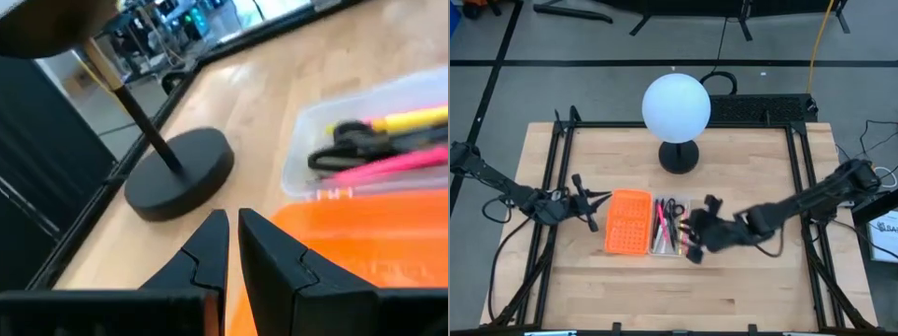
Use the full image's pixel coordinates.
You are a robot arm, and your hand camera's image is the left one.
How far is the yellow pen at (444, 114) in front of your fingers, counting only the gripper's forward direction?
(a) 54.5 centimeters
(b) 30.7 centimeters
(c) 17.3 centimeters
(c) 17.3 centimeters
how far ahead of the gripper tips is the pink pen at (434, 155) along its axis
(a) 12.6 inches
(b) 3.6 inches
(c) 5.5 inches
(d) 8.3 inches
(c) 5.5 inches
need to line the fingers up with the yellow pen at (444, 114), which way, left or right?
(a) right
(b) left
(a) right
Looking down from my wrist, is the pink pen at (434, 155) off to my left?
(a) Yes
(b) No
(b) No
